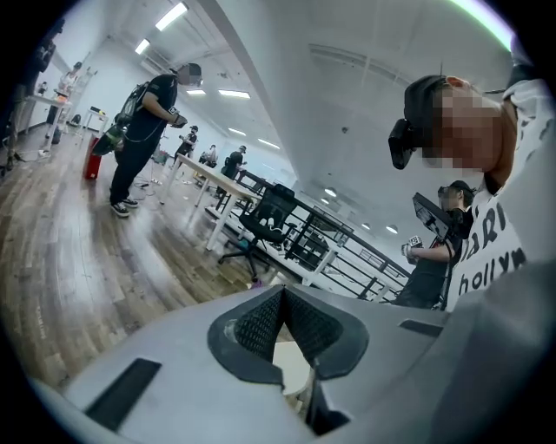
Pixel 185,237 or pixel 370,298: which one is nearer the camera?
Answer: Pixel 185,237 is nearer.
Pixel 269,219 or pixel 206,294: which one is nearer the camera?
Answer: Pixel 206,294 is nearer.
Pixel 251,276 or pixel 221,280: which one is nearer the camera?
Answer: Pixel 221,280 is nearer.
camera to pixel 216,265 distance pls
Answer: 4.0 feet.
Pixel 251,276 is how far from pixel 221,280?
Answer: 1.2 feet or so.
